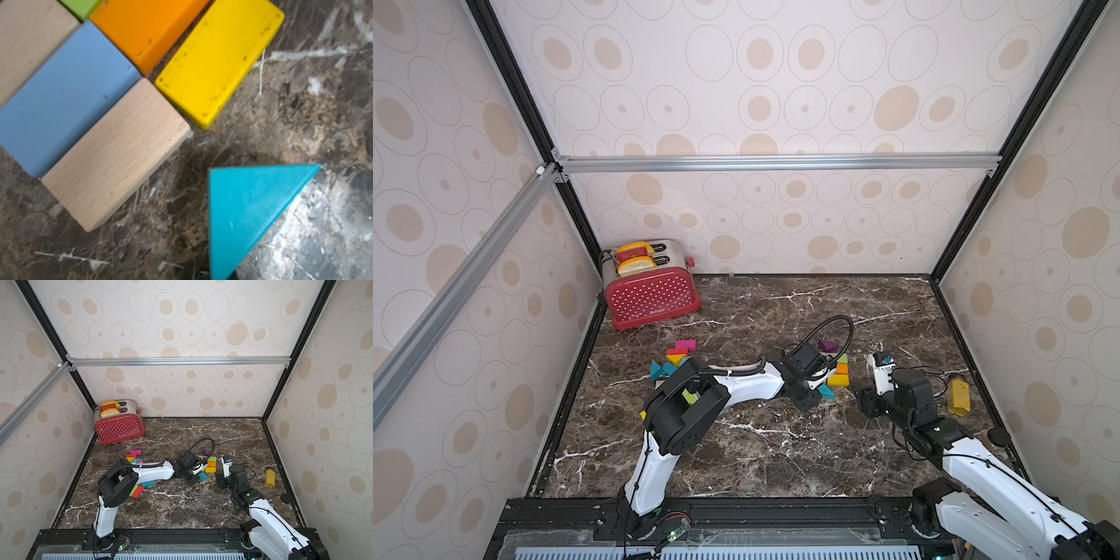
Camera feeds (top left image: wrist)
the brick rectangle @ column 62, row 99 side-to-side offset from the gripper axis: Left by 0.06 m.
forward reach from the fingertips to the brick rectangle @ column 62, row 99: 0.02 m.
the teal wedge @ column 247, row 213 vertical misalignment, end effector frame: Up by 0.04 m.
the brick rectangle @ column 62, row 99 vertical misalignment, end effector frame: Up by 0.07 m.
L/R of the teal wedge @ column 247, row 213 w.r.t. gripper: Right.
